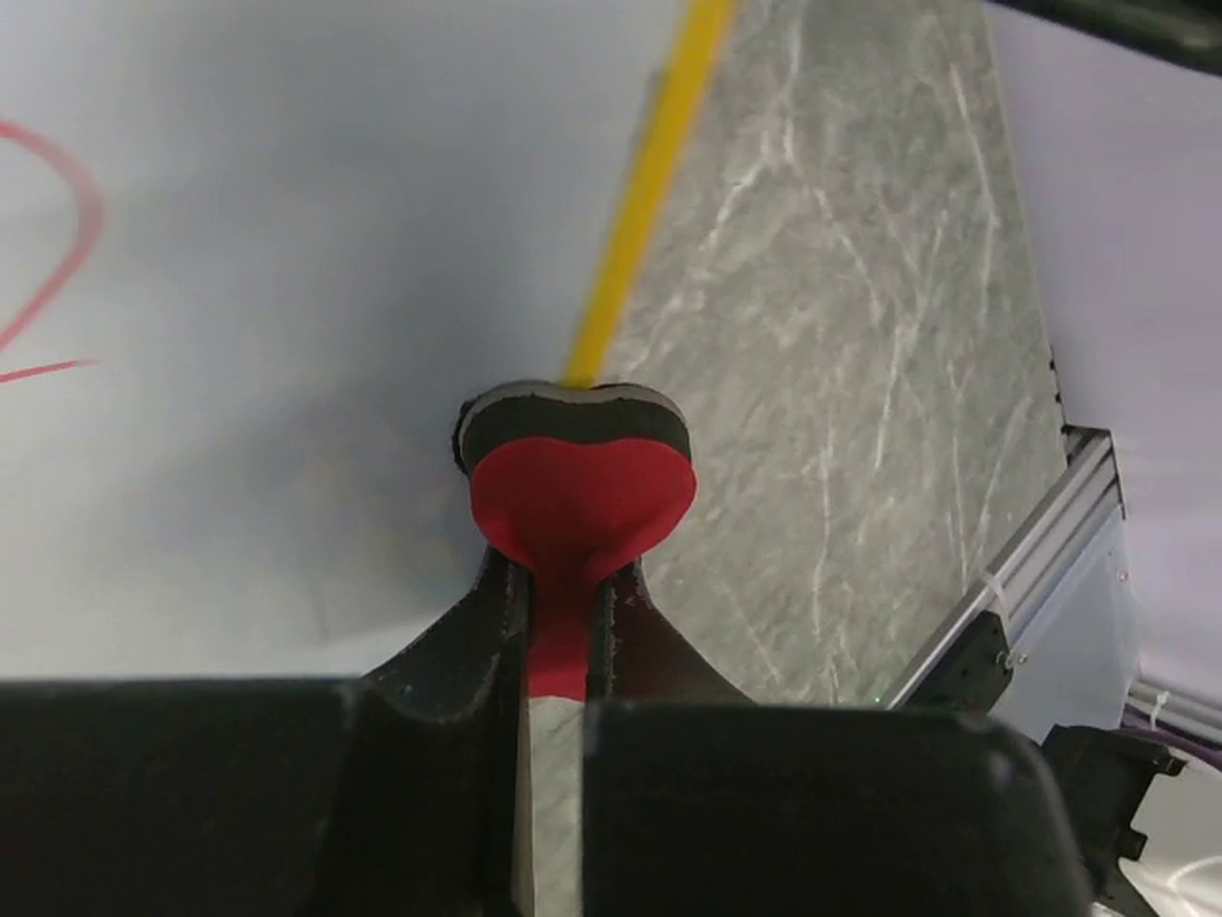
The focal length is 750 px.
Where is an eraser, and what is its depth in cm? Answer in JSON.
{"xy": [577, 478], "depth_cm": 11.7}
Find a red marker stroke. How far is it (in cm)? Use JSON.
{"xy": [90, 218], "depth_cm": 20.7}
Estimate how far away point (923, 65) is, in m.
0.40
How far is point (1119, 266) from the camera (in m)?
0.50
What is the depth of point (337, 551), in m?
0.26
